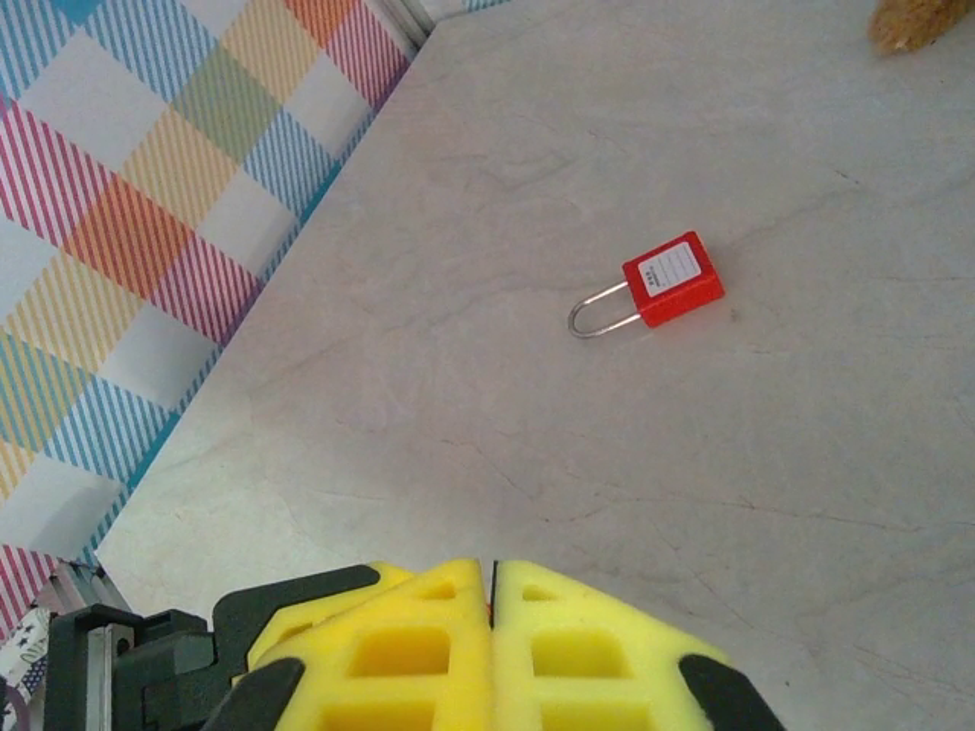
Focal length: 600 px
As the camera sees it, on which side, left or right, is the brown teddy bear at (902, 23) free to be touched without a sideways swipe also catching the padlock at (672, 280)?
right

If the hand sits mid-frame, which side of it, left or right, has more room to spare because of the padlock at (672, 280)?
left

